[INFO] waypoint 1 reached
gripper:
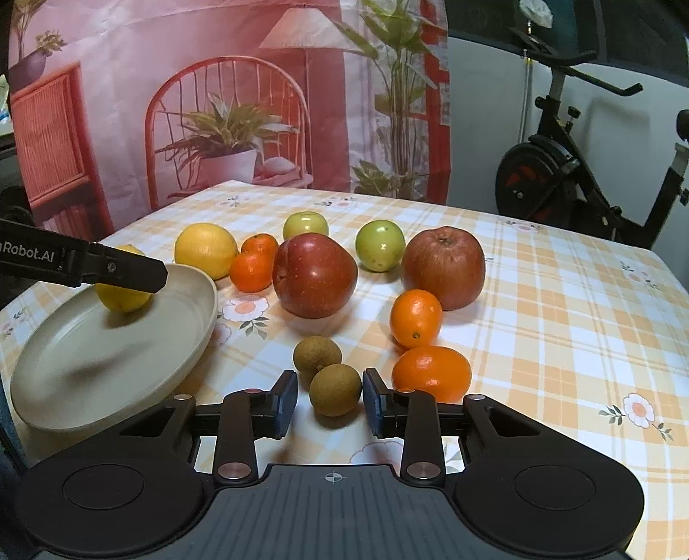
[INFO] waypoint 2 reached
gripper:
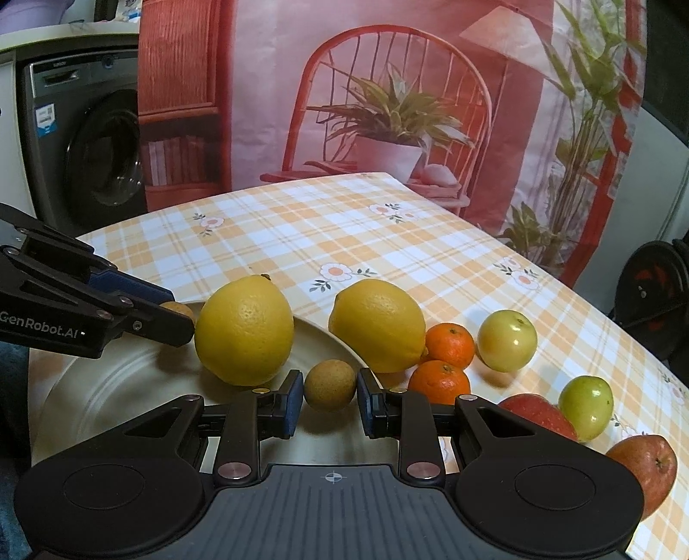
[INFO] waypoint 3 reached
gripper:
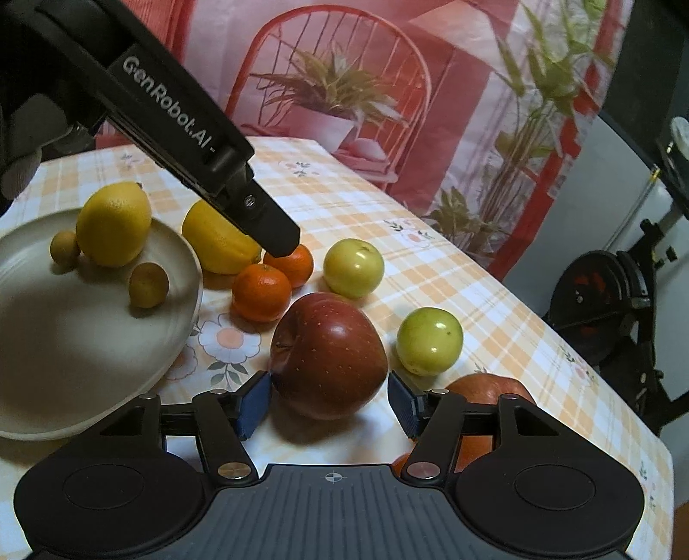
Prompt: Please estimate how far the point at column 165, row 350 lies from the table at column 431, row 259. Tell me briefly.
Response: 0.298 m

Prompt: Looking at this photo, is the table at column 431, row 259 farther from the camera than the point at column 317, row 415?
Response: yes

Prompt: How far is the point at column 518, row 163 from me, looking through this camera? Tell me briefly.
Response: Somewhere near 0.686 m.

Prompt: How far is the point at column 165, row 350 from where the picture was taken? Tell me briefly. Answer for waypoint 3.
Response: I'd estimate 0.158 m.

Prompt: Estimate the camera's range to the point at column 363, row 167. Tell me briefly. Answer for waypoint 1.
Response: Roughly 0.863 m from the viewpoint.

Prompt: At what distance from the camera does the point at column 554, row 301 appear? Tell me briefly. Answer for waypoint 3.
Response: Roughly 1.170 m.

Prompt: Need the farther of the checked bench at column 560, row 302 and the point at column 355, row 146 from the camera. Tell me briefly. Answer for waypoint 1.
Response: Looks like the point at column 355, row 146.

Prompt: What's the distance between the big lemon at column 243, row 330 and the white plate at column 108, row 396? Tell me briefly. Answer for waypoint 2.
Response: 0.104 m

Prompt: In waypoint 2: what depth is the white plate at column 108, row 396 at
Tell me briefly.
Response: 0.157 m or so.

